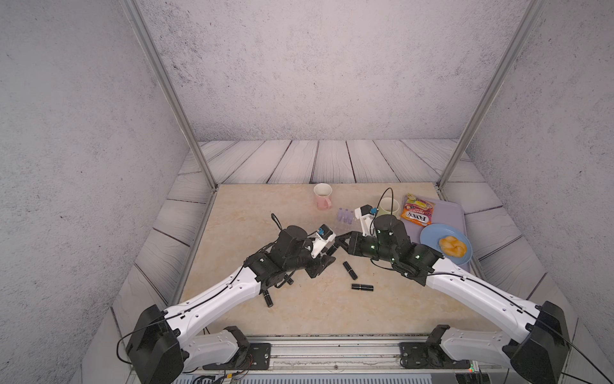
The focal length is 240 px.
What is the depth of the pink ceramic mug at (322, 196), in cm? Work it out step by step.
Edge pixels: (322, 182), (322, 211)
Physical size ~ 12.7 cm
Size in pixels = 211 - 182 = 29 px
Depth = focal length * physical size / size in pixels = 240 * 12.7 / 29 = 105.1 cm
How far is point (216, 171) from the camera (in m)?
1.211
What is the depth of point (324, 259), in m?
0.684
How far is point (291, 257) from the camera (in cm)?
60.0
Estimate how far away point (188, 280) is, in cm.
91.9
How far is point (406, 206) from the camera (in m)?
1.106
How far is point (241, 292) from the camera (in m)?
0.501
